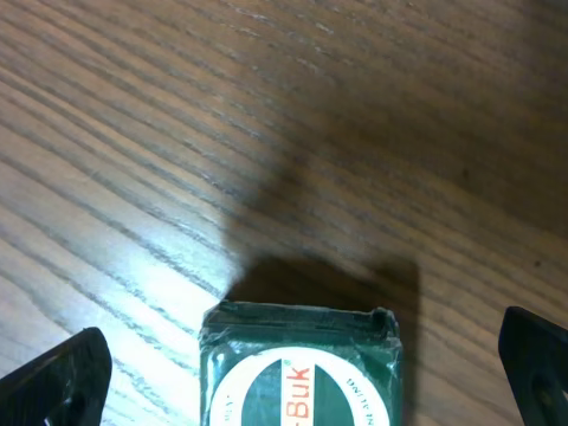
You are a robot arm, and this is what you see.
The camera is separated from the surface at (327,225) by 133 mm.
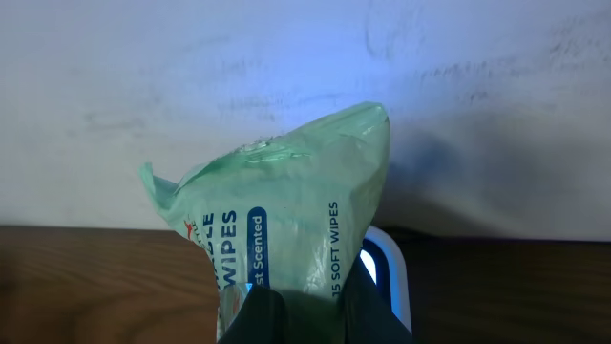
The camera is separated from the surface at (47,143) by 269 mm.
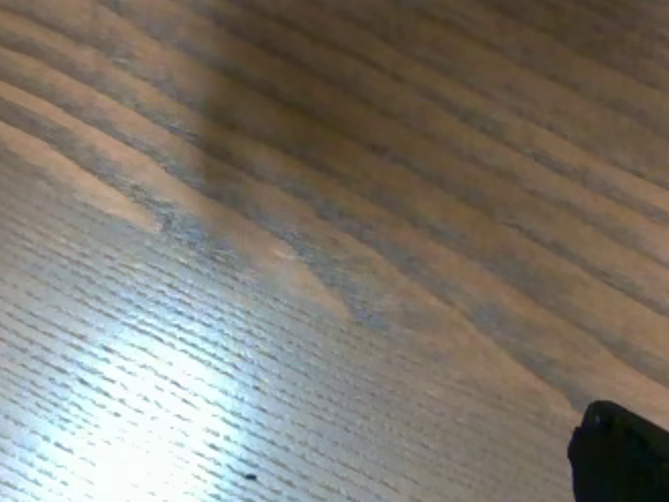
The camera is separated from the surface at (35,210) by 186 mm.
